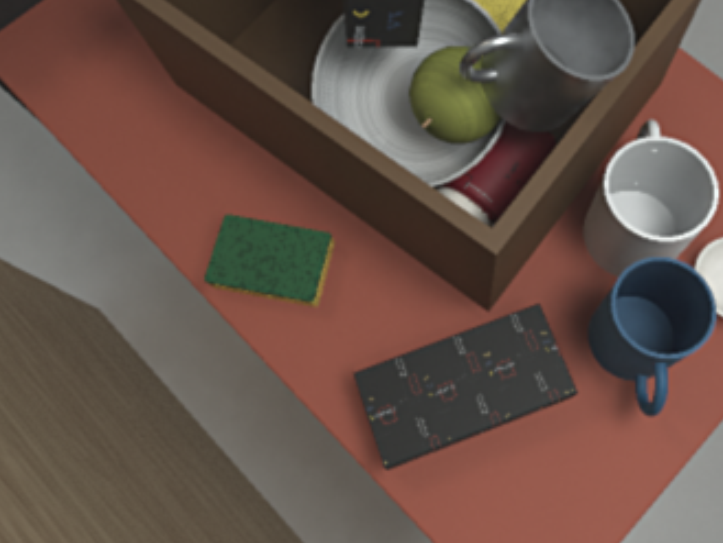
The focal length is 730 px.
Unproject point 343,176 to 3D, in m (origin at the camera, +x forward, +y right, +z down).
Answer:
(0.612, -0.014, -0.079)

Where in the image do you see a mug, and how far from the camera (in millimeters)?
(570, 36), 562 millimeters

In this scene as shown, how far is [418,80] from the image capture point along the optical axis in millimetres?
586

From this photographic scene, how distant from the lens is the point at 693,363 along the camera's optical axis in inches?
24.47

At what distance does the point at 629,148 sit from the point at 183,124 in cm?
44.2

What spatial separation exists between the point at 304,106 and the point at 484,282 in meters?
0.197

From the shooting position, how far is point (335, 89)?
66.6 cm

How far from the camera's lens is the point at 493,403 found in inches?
23.72

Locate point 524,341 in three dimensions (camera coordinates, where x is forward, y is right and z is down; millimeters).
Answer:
(614, 139, 60)

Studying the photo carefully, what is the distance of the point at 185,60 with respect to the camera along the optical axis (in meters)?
0.655

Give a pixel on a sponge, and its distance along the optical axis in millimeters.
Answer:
(271, 260), 677 millimeters

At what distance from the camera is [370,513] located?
4.051 ft

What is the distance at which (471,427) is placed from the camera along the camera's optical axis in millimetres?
600

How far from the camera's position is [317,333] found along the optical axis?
67.7 cm

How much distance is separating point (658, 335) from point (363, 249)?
0.927 feet
